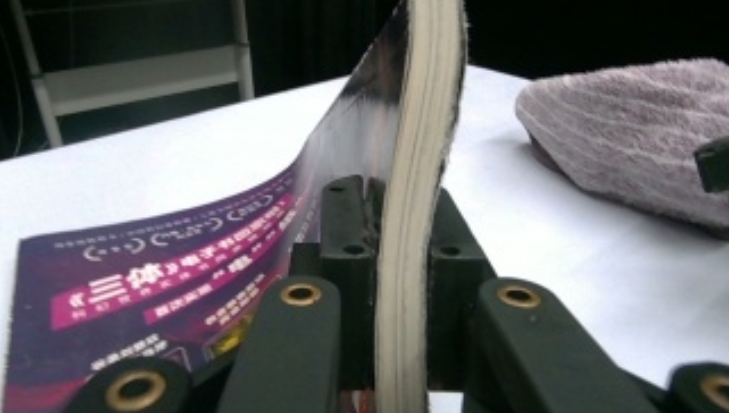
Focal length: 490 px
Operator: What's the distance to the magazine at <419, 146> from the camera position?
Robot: 0.070 m
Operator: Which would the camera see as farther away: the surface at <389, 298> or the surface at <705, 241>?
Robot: the surface at <705, 241>
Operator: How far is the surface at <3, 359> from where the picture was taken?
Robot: 0.201 m
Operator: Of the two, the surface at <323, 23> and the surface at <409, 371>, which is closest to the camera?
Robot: the surface at <409, 371>
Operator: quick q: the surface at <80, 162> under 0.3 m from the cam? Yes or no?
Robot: no
